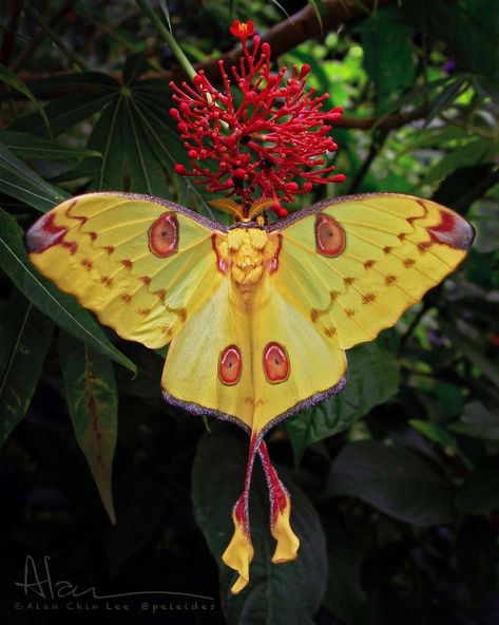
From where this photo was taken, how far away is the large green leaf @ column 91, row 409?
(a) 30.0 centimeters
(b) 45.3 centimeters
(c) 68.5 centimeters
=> (b)
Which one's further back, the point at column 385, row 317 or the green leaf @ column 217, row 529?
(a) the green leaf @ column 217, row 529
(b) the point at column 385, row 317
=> (a)
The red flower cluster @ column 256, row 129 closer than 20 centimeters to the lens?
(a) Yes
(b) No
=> (b)
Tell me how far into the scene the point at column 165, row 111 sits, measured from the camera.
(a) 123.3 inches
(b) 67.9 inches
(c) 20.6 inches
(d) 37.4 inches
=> (c)
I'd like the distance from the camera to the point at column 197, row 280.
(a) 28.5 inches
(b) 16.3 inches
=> (b)
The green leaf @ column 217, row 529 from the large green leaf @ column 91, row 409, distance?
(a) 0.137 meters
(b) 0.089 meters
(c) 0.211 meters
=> (b)
